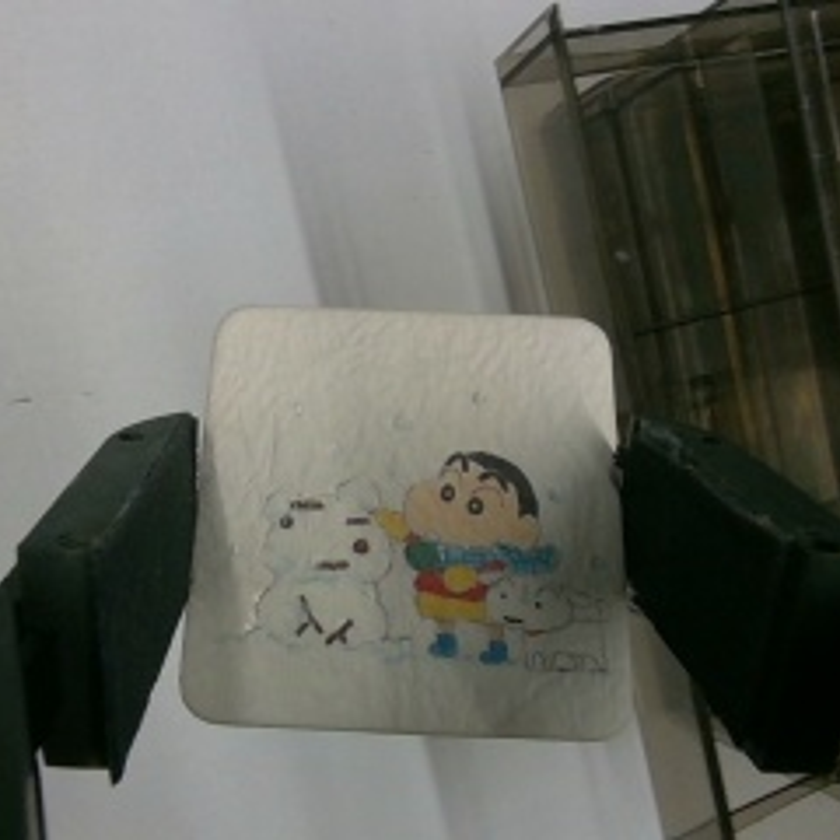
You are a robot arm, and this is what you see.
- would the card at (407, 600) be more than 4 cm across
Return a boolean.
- True
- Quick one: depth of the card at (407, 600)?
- 3.7 in
